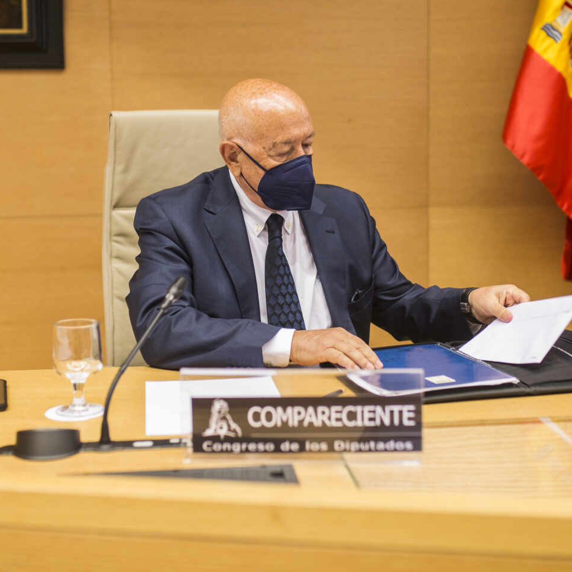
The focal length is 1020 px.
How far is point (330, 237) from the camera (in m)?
2.162
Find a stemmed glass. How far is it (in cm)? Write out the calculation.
Position in the image: (77, 362)
Edge pixels: (76, 319), (80, 418)
Size in pixels = √((80 - 76)² + (418 - 319)²) = 99 px
Physical size ≈ 14.7 cm
Depth = focal length · physical size / size in pixels = 1020 · 14.7 / 99 = 151.5 cm
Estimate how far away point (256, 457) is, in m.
1.333
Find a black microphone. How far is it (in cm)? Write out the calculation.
Position in the image: (70, 437)
Edge pixels: (46, 460), (185, 277)
Size in pixels = √((185 - 46)² + (460 - 277)²) = 230 px
Physical size ≈ 31.1 cm
Depth = focal length · physical size / size in pixels = 1020 · 31.1 / 230 = 137.9 cm
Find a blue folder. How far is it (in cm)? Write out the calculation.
Position in the image: (433, 369)
Edge pixels: (349, 376), (517, 380)
Size in pixels = √((517 - 349)² + (380 - 376)²) = 168 px
Physical size ≈ 27.8 cm
Depth = focal length · physical size / size in pixels = 1020 · 27.8 / 168 = 168.8 cm
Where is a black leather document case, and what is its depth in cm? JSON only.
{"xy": [560, 372], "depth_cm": 165.8}
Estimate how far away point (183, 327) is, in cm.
178.3
